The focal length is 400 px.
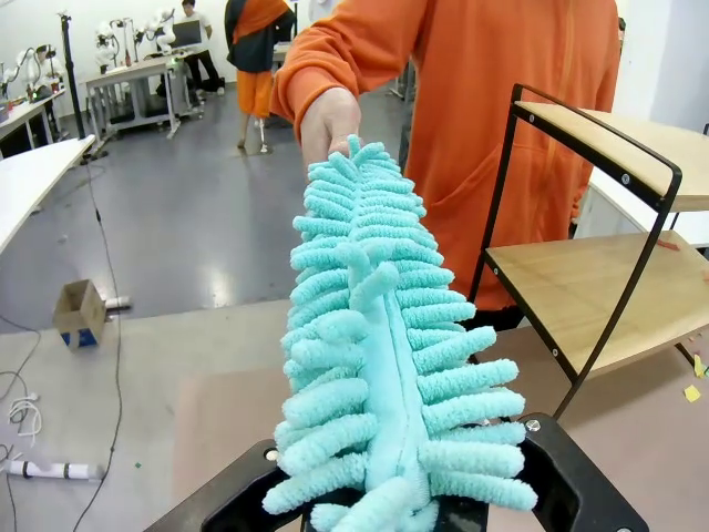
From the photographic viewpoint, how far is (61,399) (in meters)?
1.369

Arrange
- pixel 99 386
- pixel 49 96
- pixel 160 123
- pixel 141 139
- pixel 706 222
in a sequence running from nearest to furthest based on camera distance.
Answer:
pixel 706 222 < pixel 99 386 < pixel 49 96 < pixel 141 139 < pixel 160 123

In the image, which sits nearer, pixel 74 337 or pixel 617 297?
pixel 617 297

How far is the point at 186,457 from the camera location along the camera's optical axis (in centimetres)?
40.2

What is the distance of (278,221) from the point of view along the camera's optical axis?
2492 mm

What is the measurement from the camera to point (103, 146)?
12.472 feet

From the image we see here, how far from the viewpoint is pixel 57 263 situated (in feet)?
6.961

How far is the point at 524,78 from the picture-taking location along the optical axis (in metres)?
0.518

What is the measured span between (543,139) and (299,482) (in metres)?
0.661

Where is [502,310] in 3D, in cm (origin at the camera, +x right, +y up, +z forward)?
(28.9, -5.2, 79.4)

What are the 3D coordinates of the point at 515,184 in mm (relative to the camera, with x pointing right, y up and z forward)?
(253, 168, 615)

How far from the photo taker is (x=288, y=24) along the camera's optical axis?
2919 millimetres

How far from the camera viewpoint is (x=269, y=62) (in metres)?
3.010

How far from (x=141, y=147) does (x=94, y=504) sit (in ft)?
12.183

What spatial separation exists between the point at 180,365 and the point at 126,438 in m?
0.407

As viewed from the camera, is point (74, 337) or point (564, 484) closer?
point (564, 484)

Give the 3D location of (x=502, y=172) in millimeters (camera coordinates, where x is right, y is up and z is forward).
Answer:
(150, 122, 401)

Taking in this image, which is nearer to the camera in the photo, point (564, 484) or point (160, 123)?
point (564, 484)

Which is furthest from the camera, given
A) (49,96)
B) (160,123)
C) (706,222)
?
(160,123)

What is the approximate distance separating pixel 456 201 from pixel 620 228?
2.245 feet

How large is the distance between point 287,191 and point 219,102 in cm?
314.3

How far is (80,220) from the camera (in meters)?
2.545

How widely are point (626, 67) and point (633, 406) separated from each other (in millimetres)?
1852
